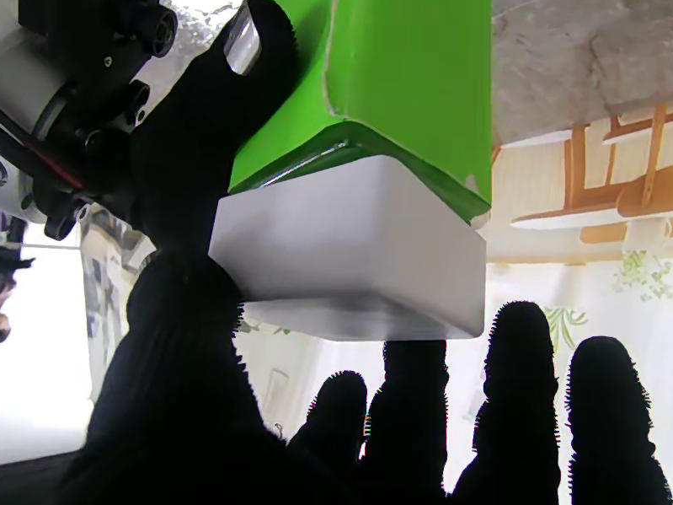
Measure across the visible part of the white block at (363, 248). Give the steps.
Actual size ~ 7.2 cm
Edges: (210, 248), (485, 248)
Size in the image = 485 - 210 = 275 px
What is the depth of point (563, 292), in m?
0.557
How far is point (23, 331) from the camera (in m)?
3.045
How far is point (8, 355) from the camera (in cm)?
302.4
